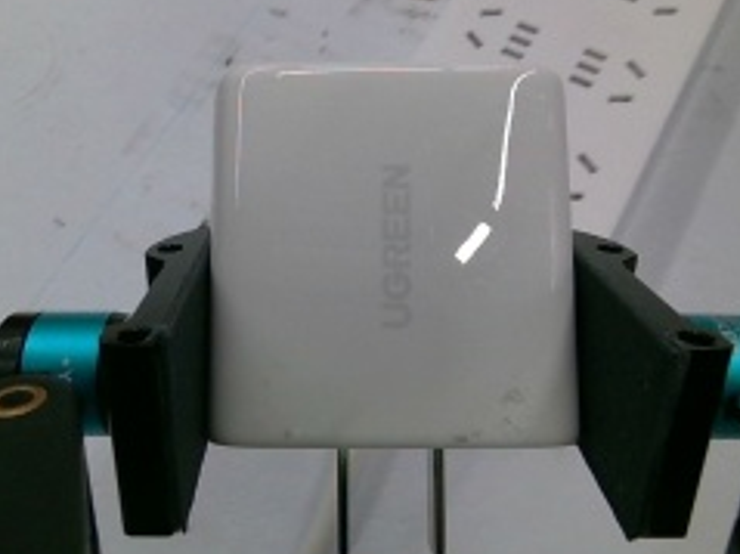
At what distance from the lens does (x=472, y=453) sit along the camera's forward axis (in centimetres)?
21.6

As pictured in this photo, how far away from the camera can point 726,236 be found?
0.242 meters

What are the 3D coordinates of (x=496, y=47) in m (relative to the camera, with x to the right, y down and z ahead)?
(0.044, -0.080, 0.238)

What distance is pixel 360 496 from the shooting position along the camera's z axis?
0.211m

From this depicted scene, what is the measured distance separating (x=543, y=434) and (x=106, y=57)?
0.839 feet

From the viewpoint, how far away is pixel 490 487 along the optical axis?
0.696 ft

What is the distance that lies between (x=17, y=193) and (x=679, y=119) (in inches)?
10.07

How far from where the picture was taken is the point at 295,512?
210mm

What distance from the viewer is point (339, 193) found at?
0.092 meters

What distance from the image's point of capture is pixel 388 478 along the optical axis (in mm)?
213

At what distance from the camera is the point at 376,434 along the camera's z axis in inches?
3.58

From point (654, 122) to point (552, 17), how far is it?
0.174 ft

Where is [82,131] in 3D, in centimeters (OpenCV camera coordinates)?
(-11.7, -5.9, 26.4)

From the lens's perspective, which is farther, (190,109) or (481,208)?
(190,109)

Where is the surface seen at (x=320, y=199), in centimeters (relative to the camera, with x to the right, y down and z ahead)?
(-0.7, -1.1, 9.2)

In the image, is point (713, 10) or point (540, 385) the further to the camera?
point (713, 10)

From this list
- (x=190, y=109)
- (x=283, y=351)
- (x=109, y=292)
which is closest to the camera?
(x=283, y=351)

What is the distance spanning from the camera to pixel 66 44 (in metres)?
0.280

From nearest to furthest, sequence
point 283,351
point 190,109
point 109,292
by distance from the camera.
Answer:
point 283,351 < point 109,292 < point 190,109

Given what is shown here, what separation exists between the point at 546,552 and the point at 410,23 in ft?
0.672

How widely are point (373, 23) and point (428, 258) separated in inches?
8.42

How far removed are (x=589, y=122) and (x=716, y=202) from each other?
0.196ft

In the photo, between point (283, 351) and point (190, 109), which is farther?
point (190, 109)
